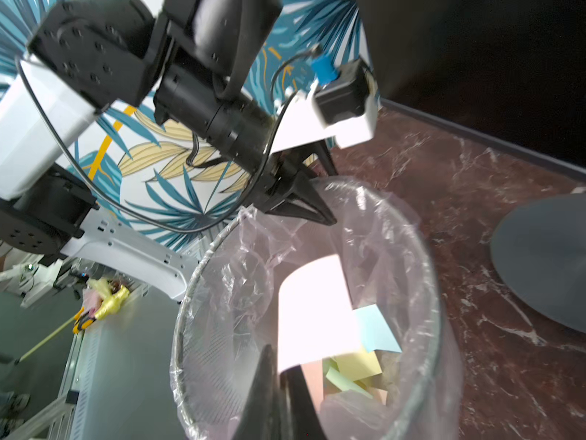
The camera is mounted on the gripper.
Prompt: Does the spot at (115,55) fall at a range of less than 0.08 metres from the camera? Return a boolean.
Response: false

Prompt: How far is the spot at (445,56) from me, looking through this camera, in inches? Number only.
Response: 11.7

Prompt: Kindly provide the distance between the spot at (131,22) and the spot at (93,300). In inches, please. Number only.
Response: 34.4

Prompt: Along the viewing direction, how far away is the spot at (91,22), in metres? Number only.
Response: 0.157

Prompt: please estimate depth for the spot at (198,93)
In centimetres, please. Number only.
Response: 20.4

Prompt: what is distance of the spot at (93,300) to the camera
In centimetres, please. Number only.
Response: 75.9

